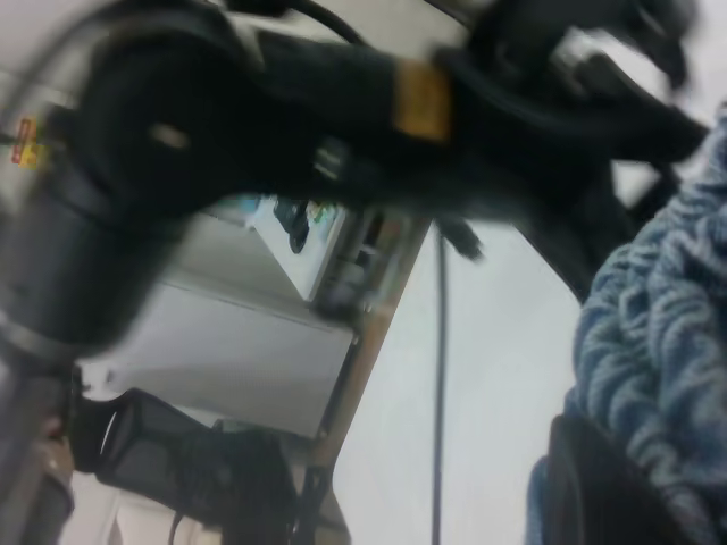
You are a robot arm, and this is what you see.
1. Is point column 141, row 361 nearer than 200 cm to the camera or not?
No.
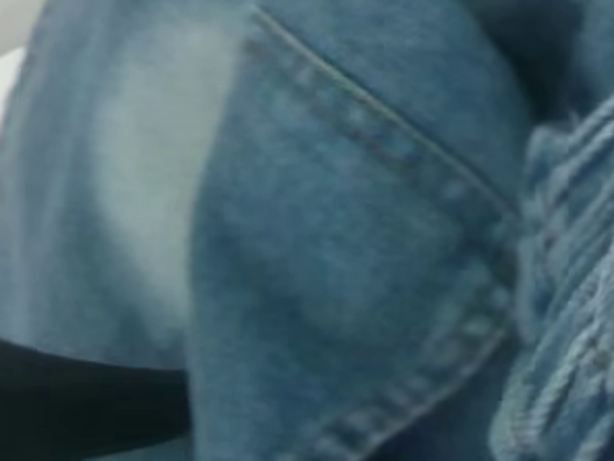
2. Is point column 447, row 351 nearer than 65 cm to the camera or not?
Yes.
